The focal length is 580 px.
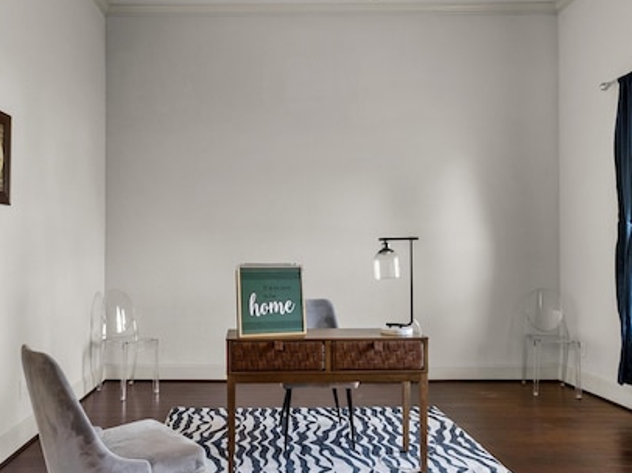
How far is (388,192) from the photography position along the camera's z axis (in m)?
5.64

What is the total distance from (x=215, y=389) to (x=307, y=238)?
1651 mm

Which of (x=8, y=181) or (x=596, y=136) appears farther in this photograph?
(x=596, y=136)

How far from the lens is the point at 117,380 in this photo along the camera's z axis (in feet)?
17.4

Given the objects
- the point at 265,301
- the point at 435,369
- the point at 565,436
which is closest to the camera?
the point at 265,301

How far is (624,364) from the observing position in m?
4.50

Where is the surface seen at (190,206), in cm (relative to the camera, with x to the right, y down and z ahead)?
(-121, -29, 545)

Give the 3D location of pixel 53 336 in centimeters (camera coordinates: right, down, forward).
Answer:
(-185, 71, 388)

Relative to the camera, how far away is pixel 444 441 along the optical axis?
3.70 m

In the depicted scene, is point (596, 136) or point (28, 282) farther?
point (596, 136)

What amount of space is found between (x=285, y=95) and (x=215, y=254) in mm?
1667

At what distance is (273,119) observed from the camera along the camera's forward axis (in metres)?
5.56

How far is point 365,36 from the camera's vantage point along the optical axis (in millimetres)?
5646

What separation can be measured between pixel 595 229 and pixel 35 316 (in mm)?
4493

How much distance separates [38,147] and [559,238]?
466 cm

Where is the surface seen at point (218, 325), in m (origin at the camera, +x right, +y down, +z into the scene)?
(-0.94, 0.86, 5.43)

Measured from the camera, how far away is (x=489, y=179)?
5729 mm

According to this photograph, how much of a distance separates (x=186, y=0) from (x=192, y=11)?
0.14 meters

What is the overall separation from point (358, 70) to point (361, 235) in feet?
5.18

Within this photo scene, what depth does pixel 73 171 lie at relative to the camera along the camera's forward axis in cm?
443

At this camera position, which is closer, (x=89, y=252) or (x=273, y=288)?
(x=273, y=288)

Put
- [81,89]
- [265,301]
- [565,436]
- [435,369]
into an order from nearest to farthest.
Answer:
[265,301] → [565,436] → [81,89] → [435,369]

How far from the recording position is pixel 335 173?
5.59 metres
